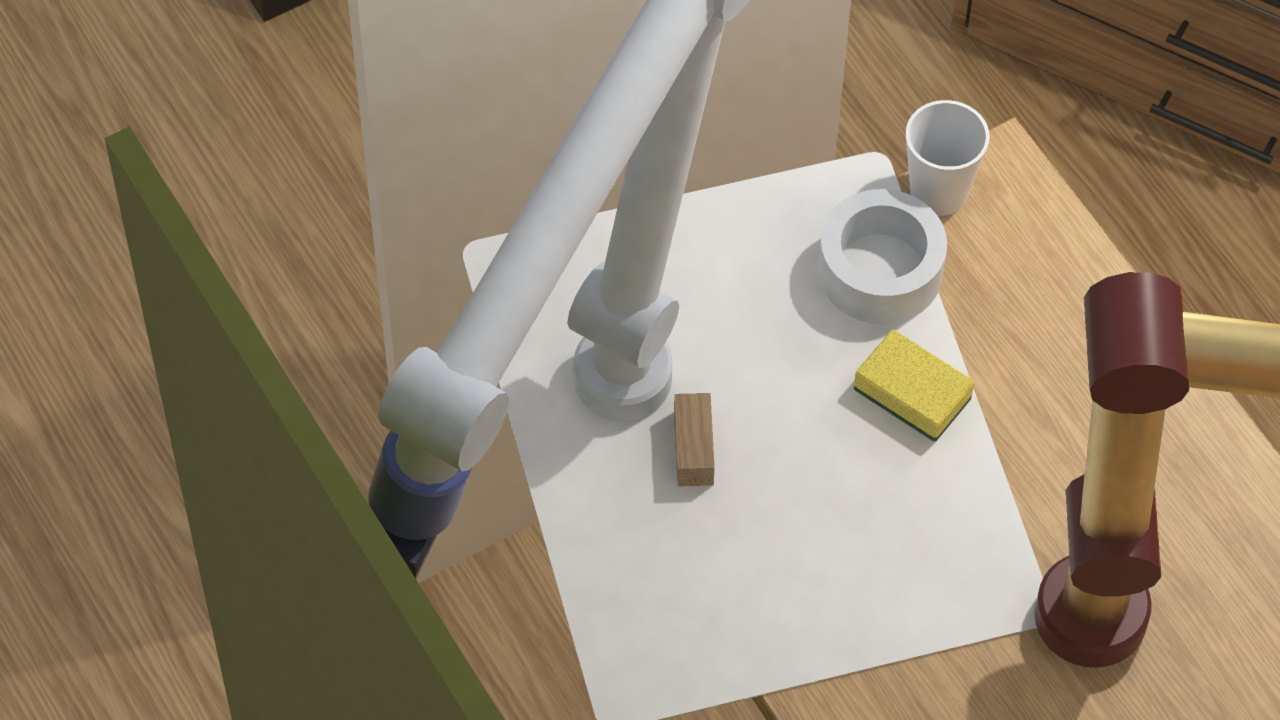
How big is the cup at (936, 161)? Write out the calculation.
Physical size ~ 9.3 cm
Endpoints: (921, 200), (960, 103)
Apparent size = sqrt((960 - 921)**2 + (200 - 103)**2) = 105 px
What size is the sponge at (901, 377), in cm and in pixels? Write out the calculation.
Physical size ~ 9.2 cm
Endpoints: (869, 356), (958, 414)
Apparent size = sqrt((958 - 869)**2 + (414 - 356)**2) = 106 px
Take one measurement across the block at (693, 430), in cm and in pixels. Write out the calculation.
Physical size ~ 8.0 cm
Endpoints: (692, 393), (696, 485)
Apparent size = sqrt((696 - 692)**2 + (485 - 393)**2) = 92 px
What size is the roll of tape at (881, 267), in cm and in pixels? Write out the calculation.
Physical size ~ 12.0 cm
Endpoints: (876, 323), (889, 190)
Apparent size = sqrt((889 - 876)**2 + (323 - 190)**2) = 134 px
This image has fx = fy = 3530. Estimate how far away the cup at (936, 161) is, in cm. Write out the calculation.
Distance from the camera = focal length * physical size / apparent size = 3530 * 9.3 / 105 = 312.7 cm
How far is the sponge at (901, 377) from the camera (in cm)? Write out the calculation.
Distance from the camera = focal length * physical size / apparent size = 3530 * 9.2 / 106 = 306.4 cm
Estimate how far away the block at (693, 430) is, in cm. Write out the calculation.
Distance from the camera = focal length * physical size / apparent size = 3530 * 8.0 / 92 = 307.0 cm
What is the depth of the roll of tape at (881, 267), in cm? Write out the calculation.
Distance from the camera = focal length * physical size / apparent size = 3530 * 12.0 / 134 = 316.1 cm
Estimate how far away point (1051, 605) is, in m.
2.93
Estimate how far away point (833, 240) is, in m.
3.09
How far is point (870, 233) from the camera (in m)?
3.15
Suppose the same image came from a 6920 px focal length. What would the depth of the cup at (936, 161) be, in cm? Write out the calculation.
Distance from the camera = focal length * physical size / apparent size = 6920 * 9.3 / 105 = 612.9 cm
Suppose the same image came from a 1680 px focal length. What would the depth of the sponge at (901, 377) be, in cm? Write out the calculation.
Distance from the camera = focal length * physical size / apparent size = 1680 * 9.2 / 106 = 145.8 cm
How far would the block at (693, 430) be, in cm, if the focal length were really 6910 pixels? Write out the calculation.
Distance from the camera = focal length * physical size / apparent size = 6910 * 8.0 / 92 = 600.9 cm
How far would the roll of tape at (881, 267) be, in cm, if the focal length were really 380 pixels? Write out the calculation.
Distance from the camera = focal length * physical size / apparent size = 380 * 12.0 / 134 = 34.0 cm
